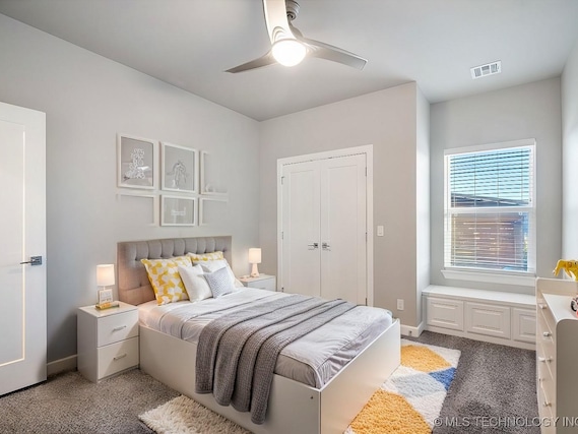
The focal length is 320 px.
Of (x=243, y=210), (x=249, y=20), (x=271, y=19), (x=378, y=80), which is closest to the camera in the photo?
(x=271, y=19)

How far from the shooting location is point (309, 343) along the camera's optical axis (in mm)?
2022

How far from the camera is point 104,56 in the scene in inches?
120

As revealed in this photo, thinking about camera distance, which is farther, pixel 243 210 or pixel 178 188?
pixel 243 210

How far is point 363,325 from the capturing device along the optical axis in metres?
2.36

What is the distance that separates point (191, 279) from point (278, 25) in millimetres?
2271

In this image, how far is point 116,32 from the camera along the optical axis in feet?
8.70

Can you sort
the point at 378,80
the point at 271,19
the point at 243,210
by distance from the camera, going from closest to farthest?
the point at 271,19, the point at 378,80, the point at 243,210

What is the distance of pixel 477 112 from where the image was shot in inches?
152

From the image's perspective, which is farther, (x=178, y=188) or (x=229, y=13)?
(x=178, y=188)

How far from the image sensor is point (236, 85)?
12.0 ft

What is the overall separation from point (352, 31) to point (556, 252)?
10.5 feet

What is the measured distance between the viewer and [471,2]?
2.27m

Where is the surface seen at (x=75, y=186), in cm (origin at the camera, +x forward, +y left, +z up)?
(285, 191, 27)

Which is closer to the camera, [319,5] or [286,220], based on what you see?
[319,5]

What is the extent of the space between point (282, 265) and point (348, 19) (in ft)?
10.5

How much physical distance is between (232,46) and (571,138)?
3.24m

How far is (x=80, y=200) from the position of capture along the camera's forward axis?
2.88m

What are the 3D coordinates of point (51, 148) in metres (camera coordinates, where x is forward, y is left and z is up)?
(2.71, 2.02, 0.58)

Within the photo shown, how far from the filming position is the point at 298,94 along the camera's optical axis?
12.8 feet

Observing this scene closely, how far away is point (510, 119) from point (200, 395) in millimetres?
4248

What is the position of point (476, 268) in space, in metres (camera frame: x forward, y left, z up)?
(3.88, -2.32, -0.64)

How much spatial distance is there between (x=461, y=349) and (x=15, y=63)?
15.6 ft
